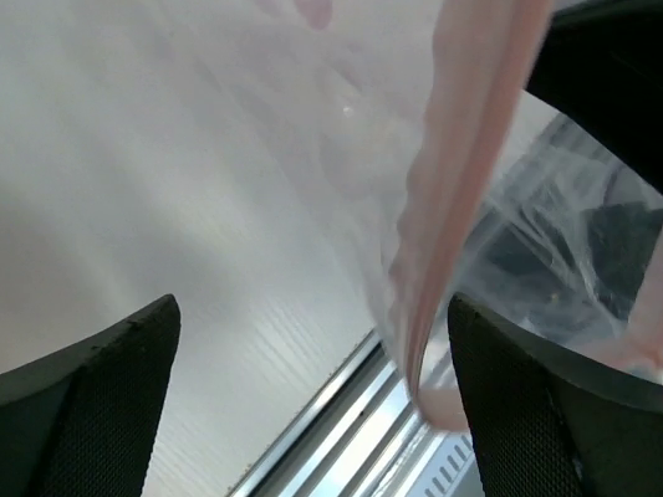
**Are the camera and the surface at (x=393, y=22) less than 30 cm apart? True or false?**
False

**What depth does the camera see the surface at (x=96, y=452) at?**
9.3 cm

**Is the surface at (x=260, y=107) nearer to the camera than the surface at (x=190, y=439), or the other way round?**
The surface at (x=190, y=439)

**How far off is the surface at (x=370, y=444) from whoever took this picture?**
37.3 cm

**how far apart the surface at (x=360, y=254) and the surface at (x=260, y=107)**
13.5 cm

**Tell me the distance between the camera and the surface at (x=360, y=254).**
38.8 cm

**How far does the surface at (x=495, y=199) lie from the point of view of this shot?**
47.5 cm

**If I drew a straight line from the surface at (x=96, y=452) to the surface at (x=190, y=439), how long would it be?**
23.0 cm

